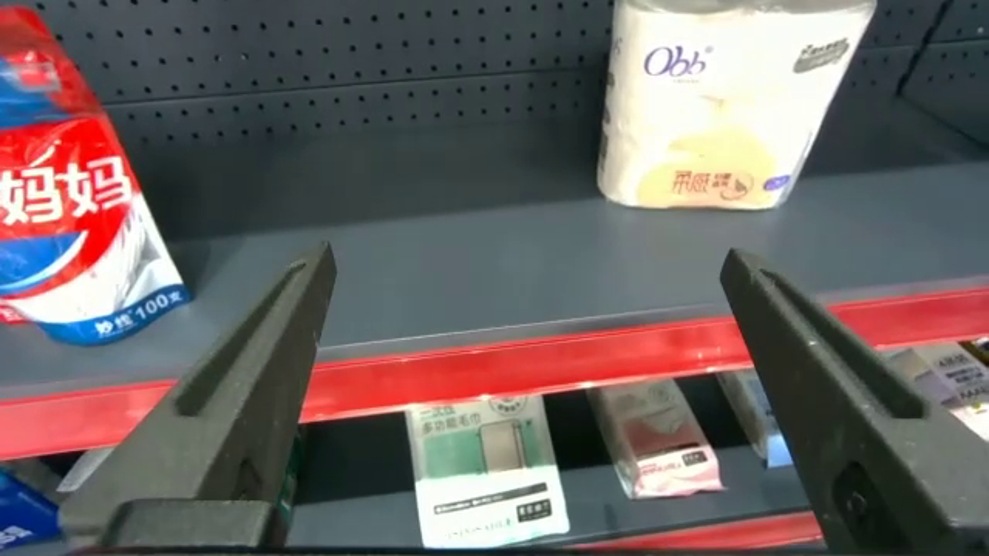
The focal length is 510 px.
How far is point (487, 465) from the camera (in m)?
0.610
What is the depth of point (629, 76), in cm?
34.5
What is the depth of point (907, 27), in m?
0.527
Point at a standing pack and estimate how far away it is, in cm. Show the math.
Position in the image: (727, 101)
Endpoints: (604, 105), (829, 105)
Span in pixels = 829 − 604 = 225 px
Physical span ≈ 15.3 cm
Depth = focal length × physical span / span in pixels = 510 × 15.3 / 225 = 34.7 cm
